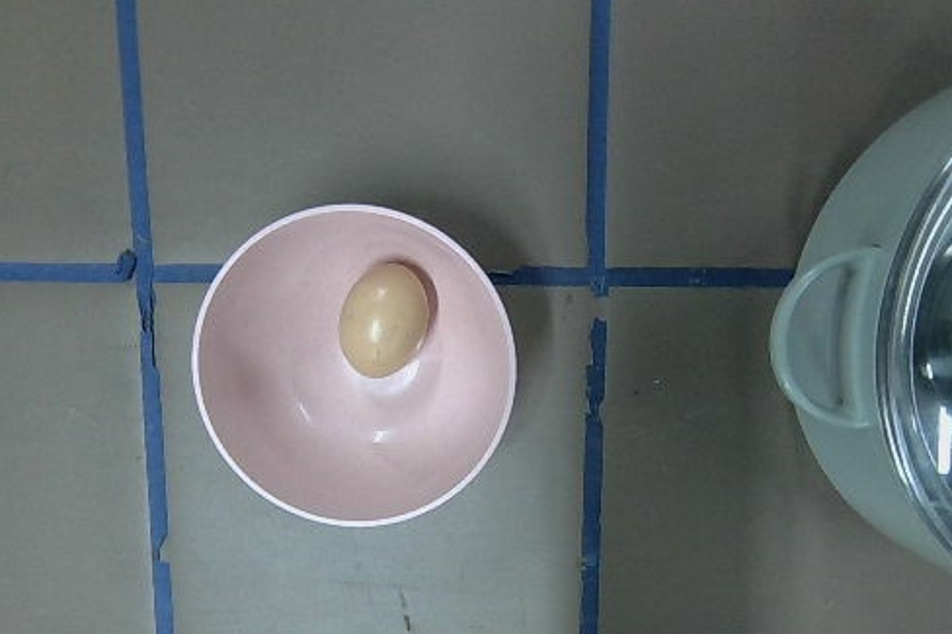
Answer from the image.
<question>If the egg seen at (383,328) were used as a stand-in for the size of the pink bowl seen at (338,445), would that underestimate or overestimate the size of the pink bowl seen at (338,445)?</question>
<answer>underestimate</answer>
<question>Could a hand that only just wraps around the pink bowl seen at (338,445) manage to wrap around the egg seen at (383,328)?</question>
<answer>yes</answer>
